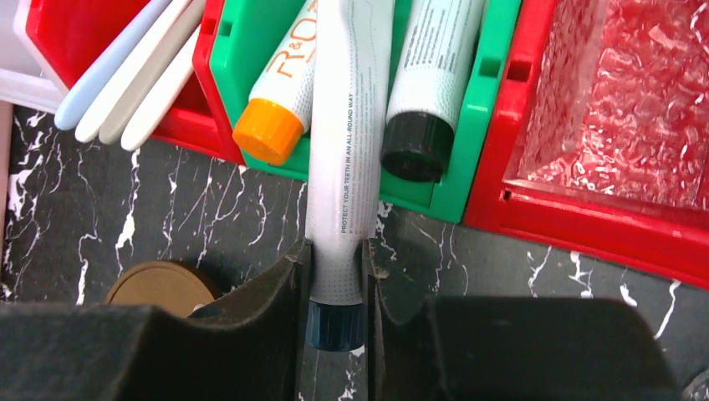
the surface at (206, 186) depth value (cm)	25
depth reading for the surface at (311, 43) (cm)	17
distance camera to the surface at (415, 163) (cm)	15
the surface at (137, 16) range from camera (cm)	22
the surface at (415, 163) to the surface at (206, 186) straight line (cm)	16
